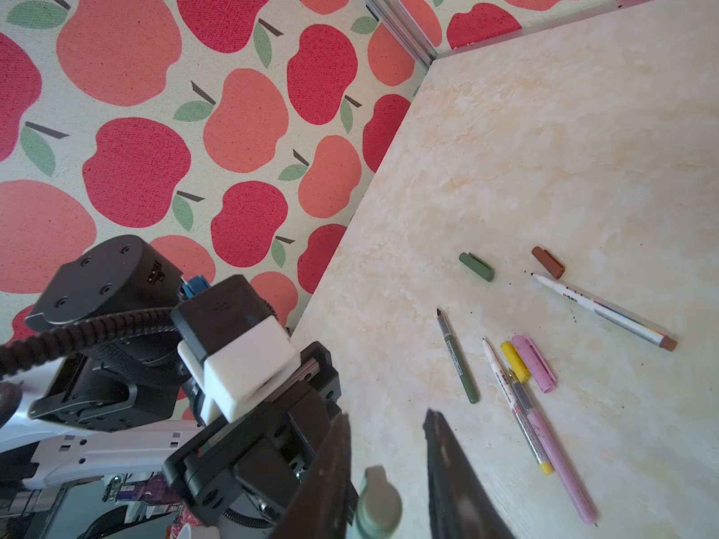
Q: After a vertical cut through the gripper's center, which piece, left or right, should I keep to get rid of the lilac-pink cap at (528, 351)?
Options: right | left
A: left
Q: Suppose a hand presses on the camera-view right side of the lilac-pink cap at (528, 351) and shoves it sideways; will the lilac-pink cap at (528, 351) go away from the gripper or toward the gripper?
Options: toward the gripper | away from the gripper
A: toward the gripper
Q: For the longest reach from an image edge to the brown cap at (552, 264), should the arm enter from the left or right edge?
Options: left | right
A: left
